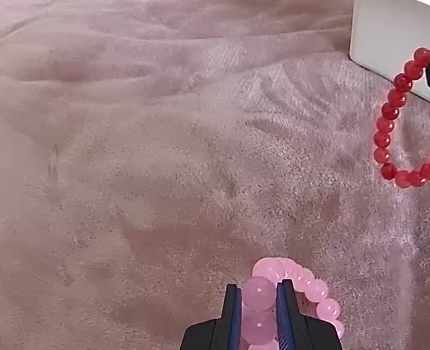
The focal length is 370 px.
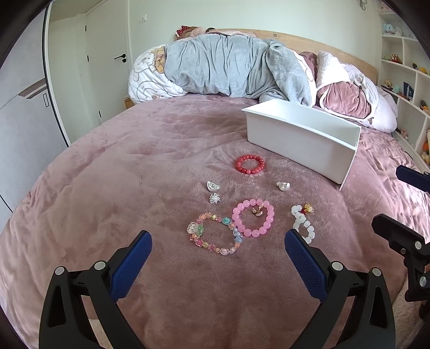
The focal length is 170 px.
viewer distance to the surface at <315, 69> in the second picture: 25.3 inches
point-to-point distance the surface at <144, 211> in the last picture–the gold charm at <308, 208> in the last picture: 11.4 inches
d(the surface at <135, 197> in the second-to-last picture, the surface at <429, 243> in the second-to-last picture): 7.4 inches
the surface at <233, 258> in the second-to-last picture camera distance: 7.8 inches
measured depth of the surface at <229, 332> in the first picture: 3.7 inches
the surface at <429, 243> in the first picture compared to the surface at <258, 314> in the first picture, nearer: the surface at <258, 314> in the first picture
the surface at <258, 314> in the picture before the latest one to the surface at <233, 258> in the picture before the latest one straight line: 3.3 inches
